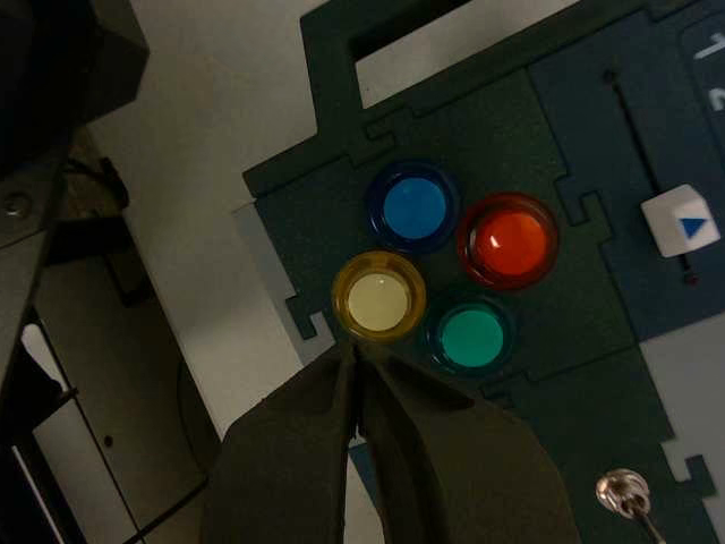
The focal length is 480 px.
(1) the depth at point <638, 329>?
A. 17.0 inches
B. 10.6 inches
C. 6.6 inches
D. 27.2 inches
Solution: C.
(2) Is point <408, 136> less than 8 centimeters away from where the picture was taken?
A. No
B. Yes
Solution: A.
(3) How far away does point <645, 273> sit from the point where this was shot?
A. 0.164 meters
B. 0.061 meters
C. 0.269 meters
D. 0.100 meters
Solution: A.
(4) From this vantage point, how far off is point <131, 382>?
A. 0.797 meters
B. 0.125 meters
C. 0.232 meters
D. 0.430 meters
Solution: D.
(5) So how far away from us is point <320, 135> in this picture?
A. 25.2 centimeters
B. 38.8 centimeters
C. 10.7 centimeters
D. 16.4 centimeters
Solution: D.
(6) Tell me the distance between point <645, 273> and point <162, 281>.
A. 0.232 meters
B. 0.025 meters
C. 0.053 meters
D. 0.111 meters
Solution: A.
